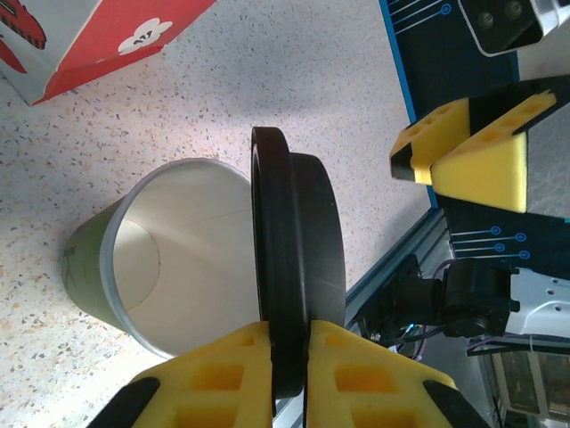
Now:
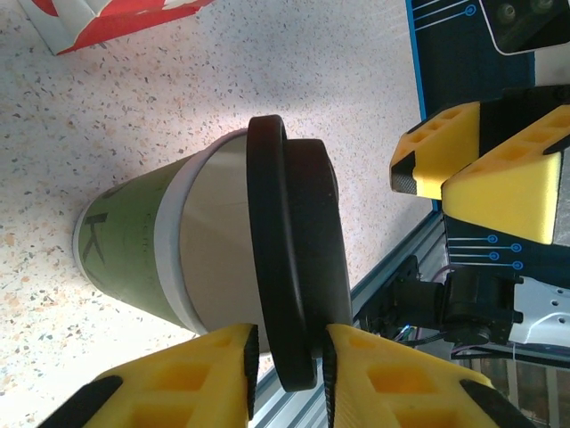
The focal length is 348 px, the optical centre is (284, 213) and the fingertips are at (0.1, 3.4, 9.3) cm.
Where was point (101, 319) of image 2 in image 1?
[90, 337]
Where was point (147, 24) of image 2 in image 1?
[114, 67]
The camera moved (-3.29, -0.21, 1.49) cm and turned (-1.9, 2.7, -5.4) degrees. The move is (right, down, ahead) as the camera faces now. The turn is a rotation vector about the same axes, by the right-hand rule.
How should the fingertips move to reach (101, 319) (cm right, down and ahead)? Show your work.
Same point in image 1: (90, 337)
Lens distortion: small
Without the rotation = (90, 337) rotated by (1.9, -2.7, 5.4) degrees = (60, 308)
Parallax in x = 60 - 101 = -41 px
Pixels from centre = 60 - 284 = -224 px
Depth = (focal length * move right - pixels from centre * move ahead) / parallax = (348 * (-3.29) - (-224) * 1.49) / (-41) = (-1144.92 - (-333.76)) / (-41) = -811.16 / (-41) = 19.8 cm
Right of the camera ~ -10.6 cm
Down from the camera ~ 6.1 cm
From the fingertips = (right, down, depth) - fingertips = (-10.6, 6.1, 19.8) - (0.1, 3.4, 9.3) = (-10.7, 2.7, 10.5) cm
Is that point where the fingertips would close? no
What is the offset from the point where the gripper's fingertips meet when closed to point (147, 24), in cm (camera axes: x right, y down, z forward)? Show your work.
Same point in image 1: (114, 67)
Lens distortion: small
Without the rotation = (114, 67) rotated by (1.9, -2.7, 5.4) degrees = (106, 33)
Parallax in x = 106 - 147 = -41 px
Pixels from centre = 106 - 284 = -178 px
Depth = (focal length * move right - pixels from centre * move ahead) / parallax = (348 * (-3.29) - (-178) * 1.49) / (-41) = (-1144.92 - (-265.22)) / (-41) = -879.7 / (-41) = 21.5 cm
Right of the camera ~ -8.6 cm
Down from the camera ~ -11.8 cm
From the fingertips = (right, down, depth) - fingertips = (-8.6, -11.8, 21.5) - (0.1, 3.4, 9.3) = (-8.7, -15.2, 12.2) cm
Is that point where the fingertips would close? no
